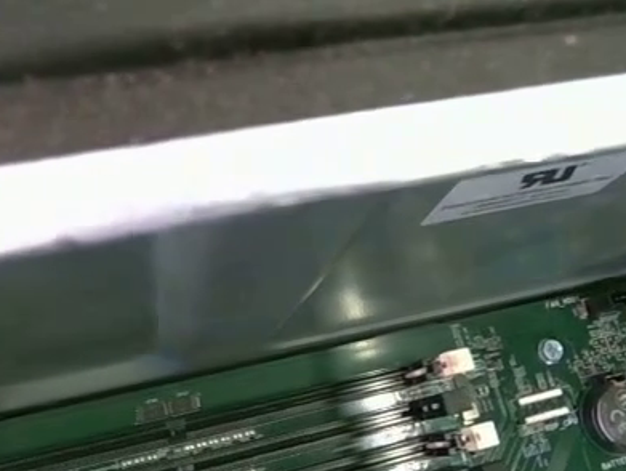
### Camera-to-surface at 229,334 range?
148 millimetres.

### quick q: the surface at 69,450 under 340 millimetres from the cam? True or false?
True.

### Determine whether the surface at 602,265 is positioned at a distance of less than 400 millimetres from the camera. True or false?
True.

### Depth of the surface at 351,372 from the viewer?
185 millimetres.

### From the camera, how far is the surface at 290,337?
173 millimetres.

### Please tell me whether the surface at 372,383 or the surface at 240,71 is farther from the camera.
The surface at 372,383.

